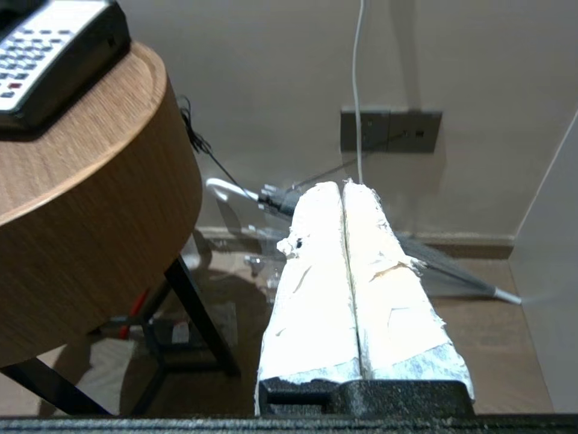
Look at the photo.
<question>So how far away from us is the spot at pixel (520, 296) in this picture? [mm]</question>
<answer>850 mm.</answer>
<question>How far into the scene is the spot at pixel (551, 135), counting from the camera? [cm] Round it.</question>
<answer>68 cm.</answer>
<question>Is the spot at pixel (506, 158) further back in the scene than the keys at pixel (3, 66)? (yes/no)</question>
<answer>Yes.</answer>
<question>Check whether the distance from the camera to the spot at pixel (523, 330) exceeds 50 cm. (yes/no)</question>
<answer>Yes.</answer>
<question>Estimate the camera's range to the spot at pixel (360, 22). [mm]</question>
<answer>567 mm.</answer>
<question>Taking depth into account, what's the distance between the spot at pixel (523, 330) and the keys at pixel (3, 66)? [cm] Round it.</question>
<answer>97 cm.</answer>
